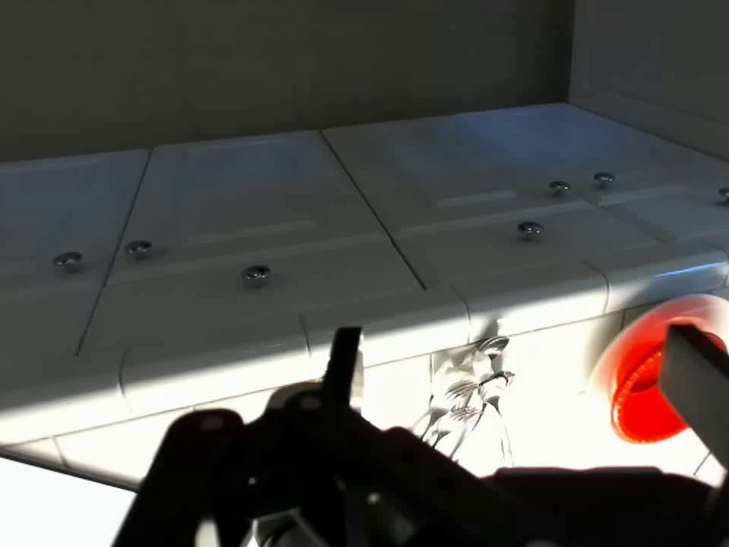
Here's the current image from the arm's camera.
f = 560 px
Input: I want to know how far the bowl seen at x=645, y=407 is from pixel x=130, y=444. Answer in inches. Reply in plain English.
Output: Around 20.8in.
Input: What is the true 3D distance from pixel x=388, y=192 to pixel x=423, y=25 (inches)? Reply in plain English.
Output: Approximately 21.3in.
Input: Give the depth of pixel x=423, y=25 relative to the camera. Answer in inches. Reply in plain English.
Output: Maybe 47.3in.
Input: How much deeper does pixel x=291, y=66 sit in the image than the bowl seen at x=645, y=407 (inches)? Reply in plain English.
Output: About 22.9in.
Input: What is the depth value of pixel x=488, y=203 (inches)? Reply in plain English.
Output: It's 31.2in away.
